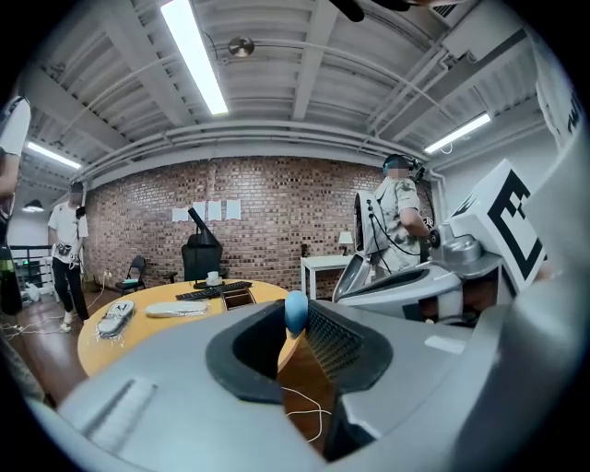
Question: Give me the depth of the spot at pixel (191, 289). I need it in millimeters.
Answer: 738

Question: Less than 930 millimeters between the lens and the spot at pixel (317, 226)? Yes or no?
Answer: no

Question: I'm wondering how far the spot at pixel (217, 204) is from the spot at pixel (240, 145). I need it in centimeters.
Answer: 107.8

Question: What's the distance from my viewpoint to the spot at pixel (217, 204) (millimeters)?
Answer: 1954

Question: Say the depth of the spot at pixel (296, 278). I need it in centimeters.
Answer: 210.1

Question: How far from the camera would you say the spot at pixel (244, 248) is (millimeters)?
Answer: 2002

